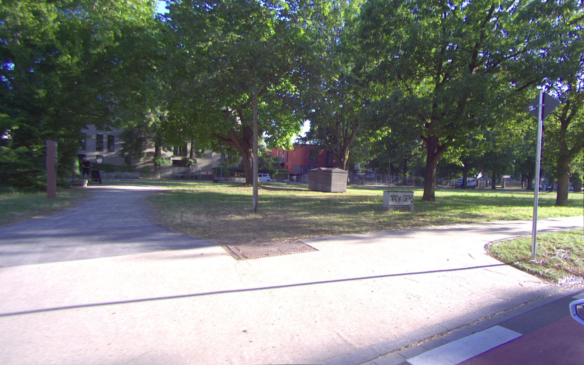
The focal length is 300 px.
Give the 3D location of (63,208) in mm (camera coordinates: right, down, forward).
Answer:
(-6194, 624, 8036)

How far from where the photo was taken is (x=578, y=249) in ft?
21.1

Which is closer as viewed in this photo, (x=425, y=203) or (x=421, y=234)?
(x=421, y=234)

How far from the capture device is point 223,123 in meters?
17.0

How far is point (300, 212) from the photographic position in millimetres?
9051

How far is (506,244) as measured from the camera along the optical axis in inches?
260

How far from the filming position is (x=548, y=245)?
6.80 m

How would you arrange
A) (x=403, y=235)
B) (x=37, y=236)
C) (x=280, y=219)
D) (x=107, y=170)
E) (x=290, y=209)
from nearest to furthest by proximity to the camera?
(x=37, y=236) → (x=403, y=235) → (x=280, y=219) → (x=290, y=209) → (x=107, y=170)

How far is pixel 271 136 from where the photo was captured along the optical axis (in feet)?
71.8

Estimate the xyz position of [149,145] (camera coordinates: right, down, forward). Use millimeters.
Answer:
(-22510, -5807, 46483)

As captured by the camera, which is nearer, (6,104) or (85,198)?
(85,198)

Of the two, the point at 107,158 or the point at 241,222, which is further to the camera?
the point at 107,158

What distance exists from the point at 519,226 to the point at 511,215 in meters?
3.09

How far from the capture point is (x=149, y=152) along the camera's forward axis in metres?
46.6

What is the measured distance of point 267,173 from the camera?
1989 inches

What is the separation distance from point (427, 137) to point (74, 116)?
18.1 m

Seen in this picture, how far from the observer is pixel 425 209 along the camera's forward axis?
11457 mm

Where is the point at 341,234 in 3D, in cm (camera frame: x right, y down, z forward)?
(106, 108, 671)

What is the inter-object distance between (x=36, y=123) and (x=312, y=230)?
499 inches

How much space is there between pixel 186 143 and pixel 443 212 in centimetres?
4568

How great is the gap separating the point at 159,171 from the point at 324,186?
111 ft

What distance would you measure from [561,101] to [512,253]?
1446 centimetres

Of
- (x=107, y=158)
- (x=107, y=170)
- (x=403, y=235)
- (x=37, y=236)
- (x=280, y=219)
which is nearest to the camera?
(x=37, y=236)
